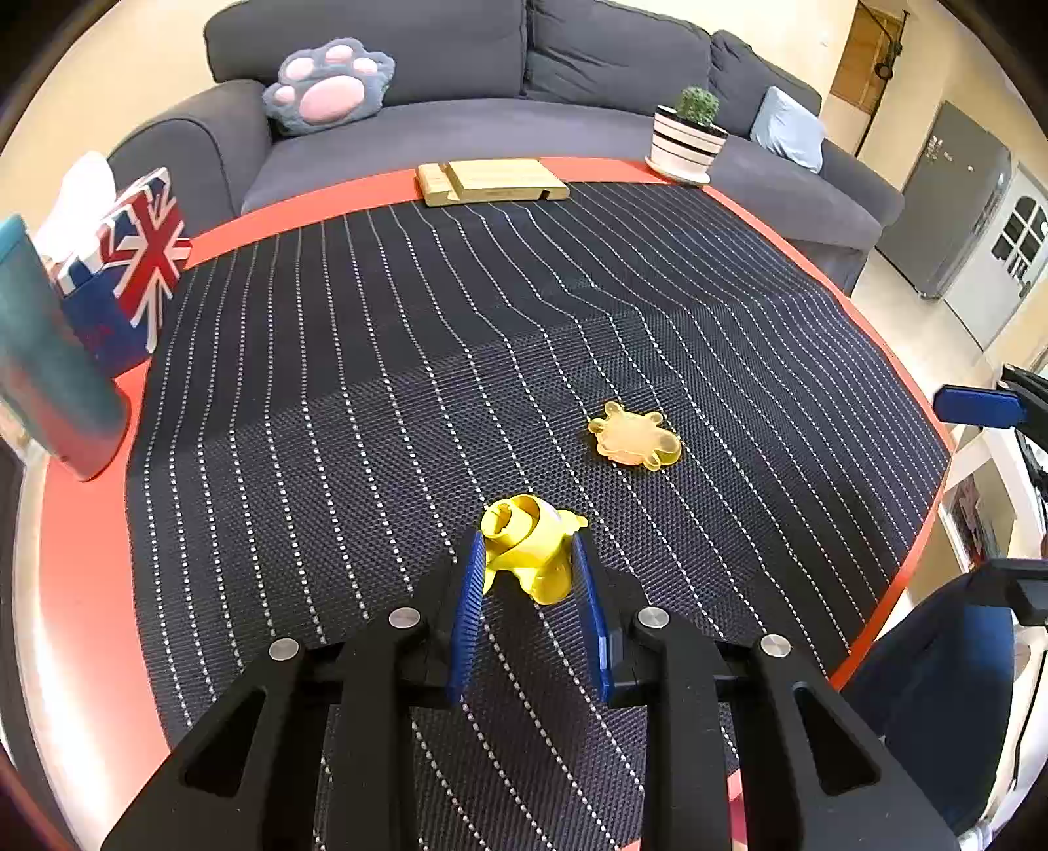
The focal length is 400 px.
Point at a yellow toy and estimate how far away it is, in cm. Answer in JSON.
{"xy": [525, 533], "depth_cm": 11.8}
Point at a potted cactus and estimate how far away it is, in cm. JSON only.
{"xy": [686, 137], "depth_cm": 34.1}
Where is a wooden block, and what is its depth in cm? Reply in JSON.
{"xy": [464, 181], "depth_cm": 28.7}
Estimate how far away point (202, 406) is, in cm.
16.3
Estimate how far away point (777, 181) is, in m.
0.725
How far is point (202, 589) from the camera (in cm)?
11.9
